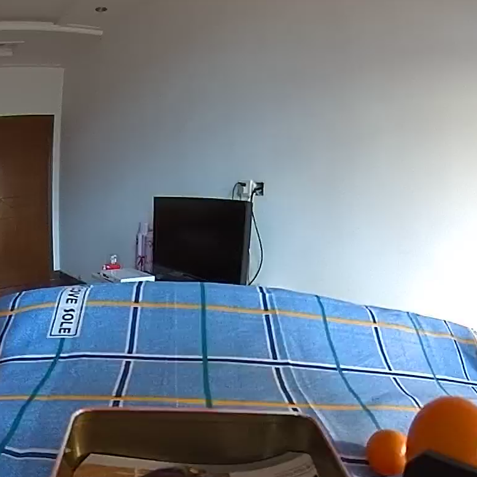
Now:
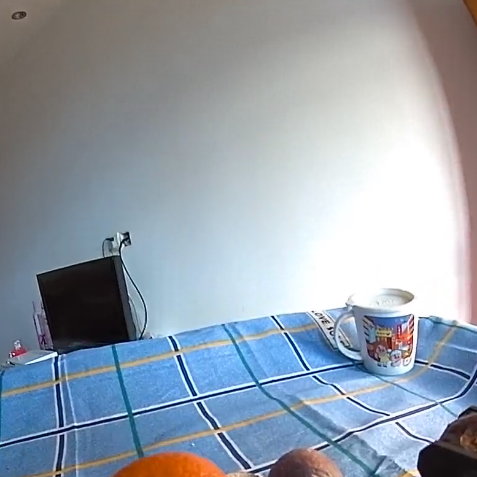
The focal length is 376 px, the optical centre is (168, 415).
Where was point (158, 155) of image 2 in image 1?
[313, 120]
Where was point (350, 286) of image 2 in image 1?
[467, 308]
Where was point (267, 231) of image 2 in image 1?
[406, 229]
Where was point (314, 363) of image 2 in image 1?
[472, 375]
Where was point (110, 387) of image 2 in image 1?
[318, 335]
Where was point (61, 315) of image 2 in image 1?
[170, 243]
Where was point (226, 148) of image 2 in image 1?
[386, 138]
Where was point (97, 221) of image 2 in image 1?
[231, 163]
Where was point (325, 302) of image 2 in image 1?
[439, 314]
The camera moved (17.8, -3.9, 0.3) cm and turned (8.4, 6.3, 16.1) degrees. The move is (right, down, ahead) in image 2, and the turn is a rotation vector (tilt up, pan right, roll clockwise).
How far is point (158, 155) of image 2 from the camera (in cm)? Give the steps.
Match in image 1: (313, 120)
Lens distortion: too large to triangulate
Depth by eye ≈ 134.8 cm
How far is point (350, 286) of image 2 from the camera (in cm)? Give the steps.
Match in image 1: (467, 308)
Lens distortion: too large to triangulate
Depth by eye ≈ 109.4 cm
